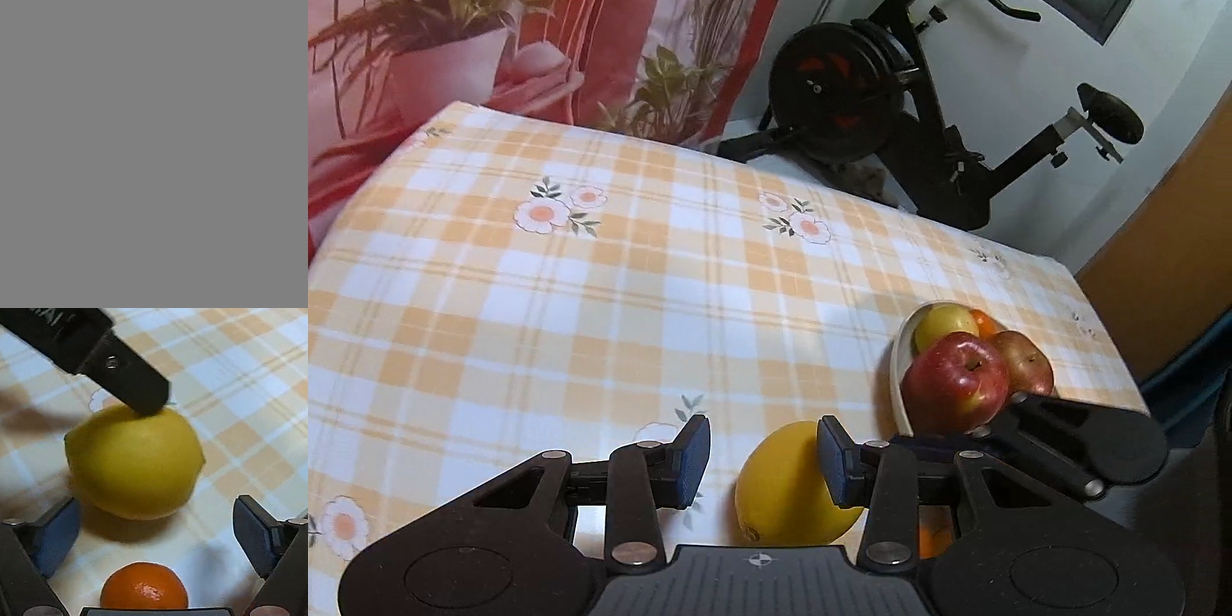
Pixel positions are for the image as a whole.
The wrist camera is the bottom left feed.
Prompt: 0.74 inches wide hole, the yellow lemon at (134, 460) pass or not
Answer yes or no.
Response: No.

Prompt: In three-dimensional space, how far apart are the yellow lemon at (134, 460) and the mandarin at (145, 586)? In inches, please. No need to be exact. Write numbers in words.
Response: Two inches.

